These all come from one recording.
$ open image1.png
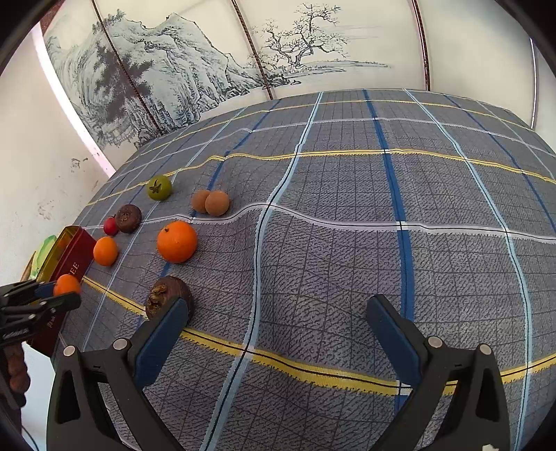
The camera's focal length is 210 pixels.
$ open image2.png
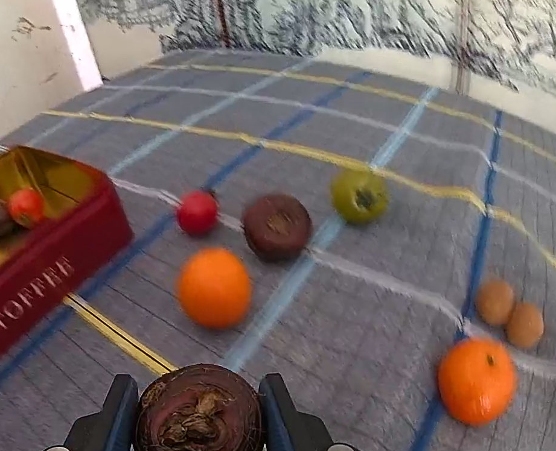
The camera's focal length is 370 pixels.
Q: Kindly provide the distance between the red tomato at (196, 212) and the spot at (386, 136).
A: Measured in 3D, the distance from the red tomato at (196, 212) to the spot at (386, 136) is 22.1 centimeters.
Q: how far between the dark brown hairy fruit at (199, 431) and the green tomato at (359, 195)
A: Going straight from the dark brown hairy fruit at (199, 431) to the green tomato at (359, 195) covers 18.0 centimeters.
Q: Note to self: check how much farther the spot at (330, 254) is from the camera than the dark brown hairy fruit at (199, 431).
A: The front-to-back separation from the dark brown hairy fruit at (199, 431) back to the spot at (330, 254) is 14.4 centimeters.
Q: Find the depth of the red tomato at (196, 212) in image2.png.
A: Seen from the camera, the red tomato at (196, 212) in image2.png lies at a depth of 23.2 centimeters.
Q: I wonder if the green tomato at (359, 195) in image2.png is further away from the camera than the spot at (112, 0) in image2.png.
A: No.
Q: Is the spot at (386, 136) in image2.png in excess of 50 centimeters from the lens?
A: No.
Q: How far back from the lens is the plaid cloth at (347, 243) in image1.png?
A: The z-distance from the camera to the plaid cloth at (347, 243) in image1.png is 14.3 centimeters.
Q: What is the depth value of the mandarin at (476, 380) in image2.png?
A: From where the picture was taken, the mandarin at (476, 380) in image2.png is about 13.3 centimeters away.
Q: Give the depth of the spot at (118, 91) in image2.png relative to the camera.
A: The depth of the spot at (118, 91) in image2.png is 53.2 centimeters.
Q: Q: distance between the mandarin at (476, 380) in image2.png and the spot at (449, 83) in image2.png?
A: Measured point to point, the mandarin at (476, 380) in image2.png and the spot at (449, 83) in image2.png are 61.9 centimeters apart.
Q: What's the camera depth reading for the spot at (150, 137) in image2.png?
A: In camera coordinates, the spot at (150, 137) in image2.png has a depth of 37.4 centimeters.
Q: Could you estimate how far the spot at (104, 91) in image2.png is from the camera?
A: The camera sees the spot at (104, 91) in image2.png at a depth of 55.2 centimeters.
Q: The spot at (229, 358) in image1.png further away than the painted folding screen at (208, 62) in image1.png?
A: No.
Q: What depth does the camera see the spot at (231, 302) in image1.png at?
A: Measured from the camera, the spot at (231, 302) in image1.png is 14.1 centimeters away.
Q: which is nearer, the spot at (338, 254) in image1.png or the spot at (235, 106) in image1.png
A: From the camera's viewpoint, the closer of the spot at (338, 254) in image1.png and the spot at (235, 106) in image1.png is the spot at (338, 254) in image1.png.
